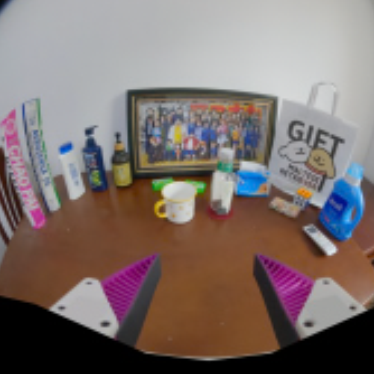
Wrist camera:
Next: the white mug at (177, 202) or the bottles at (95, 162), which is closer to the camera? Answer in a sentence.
The white mug is in front.

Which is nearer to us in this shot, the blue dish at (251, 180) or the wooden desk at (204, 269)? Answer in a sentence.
The wooden desk is closer.

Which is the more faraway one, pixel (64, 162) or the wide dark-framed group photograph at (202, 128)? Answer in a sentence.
The wide dark-framed group photograph at (202, 128) is deeper.

